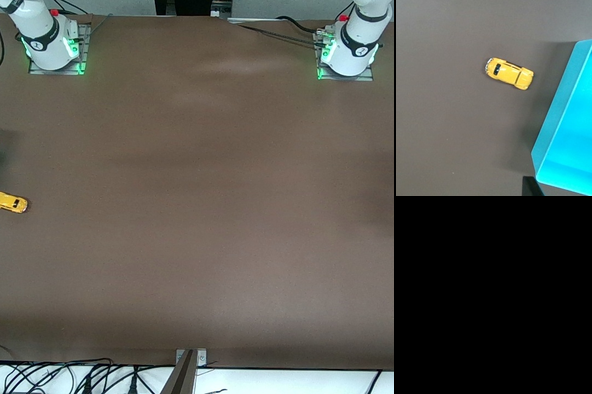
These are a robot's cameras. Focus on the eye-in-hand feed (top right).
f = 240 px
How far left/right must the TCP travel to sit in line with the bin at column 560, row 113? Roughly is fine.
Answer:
Right by 18 cm.
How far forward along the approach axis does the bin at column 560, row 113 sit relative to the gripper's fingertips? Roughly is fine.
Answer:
28 cm.
